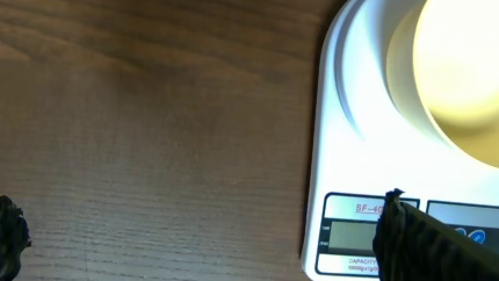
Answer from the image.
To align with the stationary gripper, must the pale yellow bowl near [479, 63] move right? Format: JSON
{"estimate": false}
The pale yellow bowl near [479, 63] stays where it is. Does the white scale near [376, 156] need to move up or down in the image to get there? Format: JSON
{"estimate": "up"}
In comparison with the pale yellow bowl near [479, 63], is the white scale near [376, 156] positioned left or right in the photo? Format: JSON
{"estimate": "left"}
